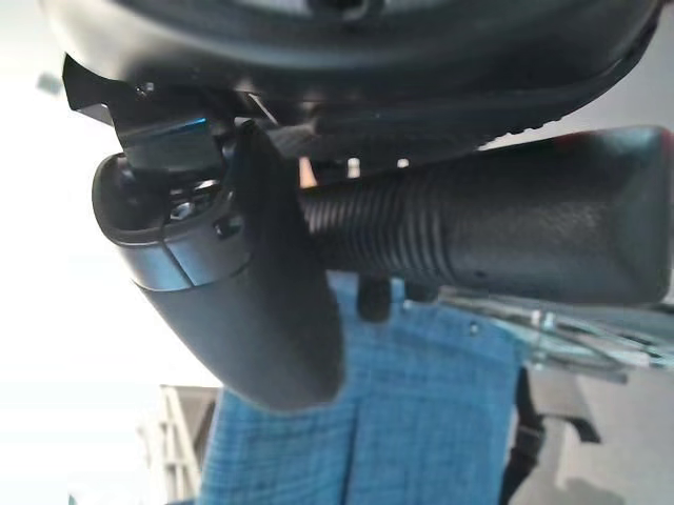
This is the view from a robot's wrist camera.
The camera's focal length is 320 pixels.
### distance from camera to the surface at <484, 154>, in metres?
0.068 metres.

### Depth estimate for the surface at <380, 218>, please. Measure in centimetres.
7.4 centimetres.

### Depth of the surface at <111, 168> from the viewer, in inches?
2.4 inches.

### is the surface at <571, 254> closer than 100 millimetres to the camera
Yes.

